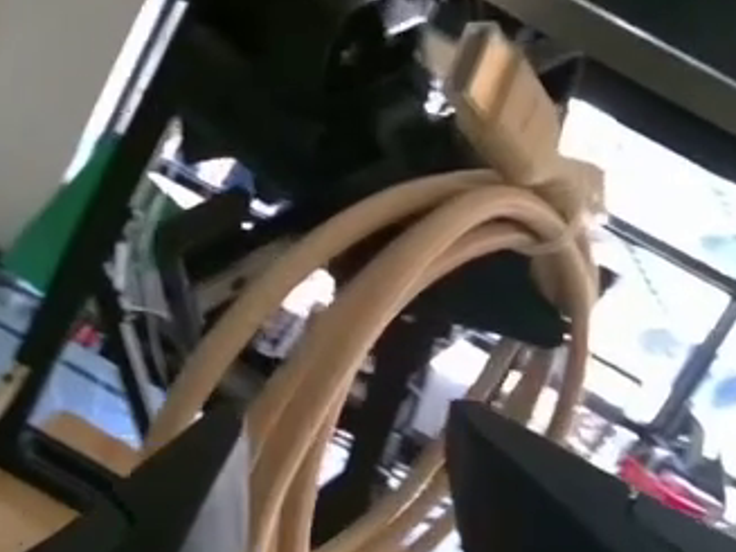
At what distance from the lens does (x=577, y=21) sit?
344.3cm

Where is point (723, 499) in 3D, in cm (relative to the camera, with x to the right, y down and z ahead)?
(116.2, 73.6, 249.5)

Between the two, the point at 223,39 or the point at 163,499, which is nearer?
the point at 163,499

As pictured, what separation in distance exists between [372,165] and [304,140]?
0.028 meters

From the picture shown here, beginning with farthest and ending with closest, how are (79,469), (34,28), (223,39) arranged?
(34,28), (79,469), (223,39)

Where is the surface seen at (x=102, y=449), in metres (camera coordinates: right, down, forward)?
(-0.310, 0.202, 0.815)

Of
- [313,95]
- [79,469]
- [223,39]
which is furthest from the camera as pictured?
[79,469]

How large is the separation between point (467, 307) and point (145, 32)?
3.536 meters

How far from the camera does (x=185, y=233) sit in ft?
0.777

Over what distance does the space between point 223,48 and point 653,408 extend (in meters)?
3.751

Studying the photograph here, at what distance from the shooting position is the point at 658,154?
11.773 feet

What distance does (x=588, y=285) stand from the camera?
0.236m

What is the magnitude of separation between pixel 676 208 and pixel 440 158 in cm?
362.5

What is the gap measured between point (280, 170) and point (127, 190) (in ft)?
1.436

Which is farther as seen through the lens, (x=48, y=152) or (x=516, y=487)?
(x=48, y=152)

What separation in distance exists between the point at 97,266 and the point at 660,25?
3.337m

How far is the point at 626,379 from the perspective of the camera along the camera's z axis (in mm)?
3493

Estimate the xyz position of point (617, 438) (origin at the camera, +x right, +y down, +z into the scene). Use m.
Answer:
(1.124, 0.740, 3.417)

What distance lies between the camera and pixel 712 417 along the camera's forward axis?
364.2 centimetres

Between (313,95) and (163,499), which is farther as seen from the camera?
(313,95)

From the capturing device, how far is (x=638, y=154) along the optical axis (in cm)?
359.2

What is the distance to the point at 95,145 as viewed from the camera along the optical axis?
3.420m

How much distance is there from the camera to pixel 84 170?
339.5 cm
